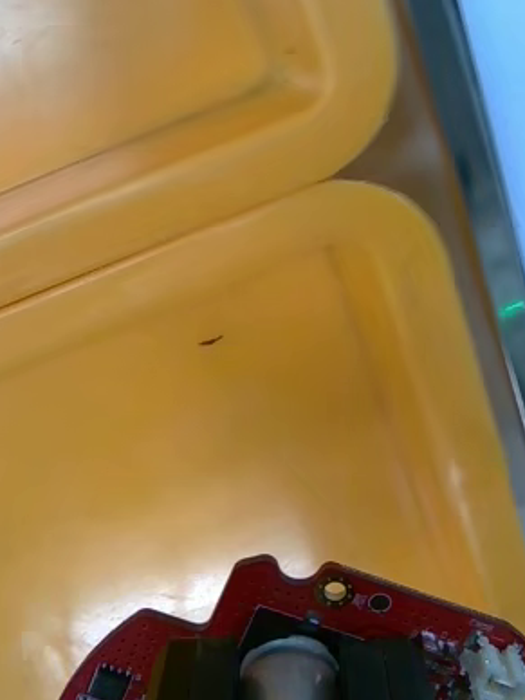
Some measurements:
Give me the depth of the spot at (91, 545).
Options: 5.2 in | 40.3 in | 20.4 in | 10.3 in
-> 10.3 in
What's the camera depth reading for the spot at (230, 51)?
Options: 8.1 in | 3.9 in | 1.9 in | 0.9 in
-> 8.1 in
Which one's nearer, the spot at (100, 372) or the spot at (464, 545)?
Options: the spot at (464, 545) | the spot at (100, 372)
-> the spot at (464, 545)
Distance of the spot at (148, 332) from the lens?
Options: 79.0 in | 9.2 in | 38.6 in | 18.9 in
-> 9.2 in
